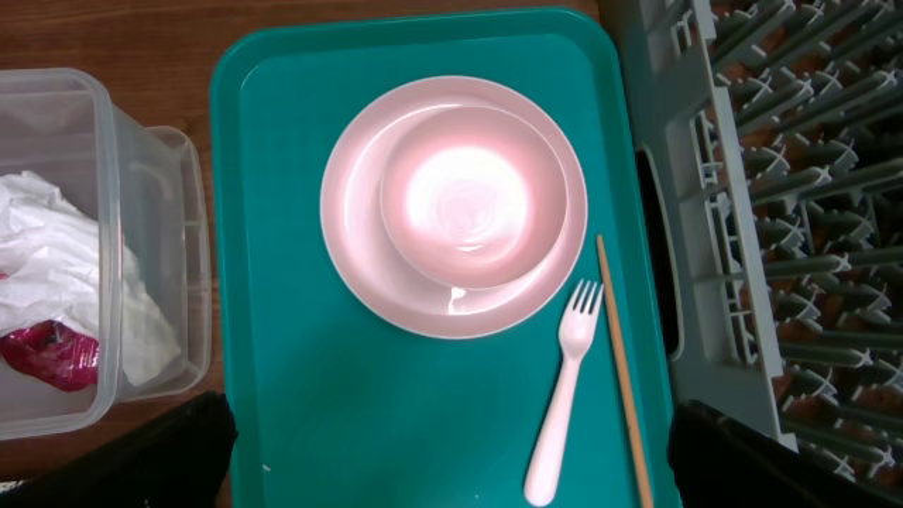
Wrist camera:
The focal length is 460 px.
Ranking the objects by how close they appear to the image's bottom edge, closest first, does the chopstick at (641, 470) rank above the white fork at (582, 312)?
yes
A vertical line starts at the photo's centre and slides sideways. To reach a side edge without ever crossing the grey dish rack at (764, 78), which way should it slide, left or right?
left
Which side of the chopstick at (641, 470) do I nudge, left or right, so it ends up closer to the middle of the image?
right
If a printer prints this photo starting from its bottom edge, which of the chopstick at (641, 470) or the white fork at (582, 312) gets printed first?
the chopstick
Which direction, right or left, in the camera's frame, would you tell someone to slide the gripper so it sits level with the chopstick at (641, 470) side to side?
right
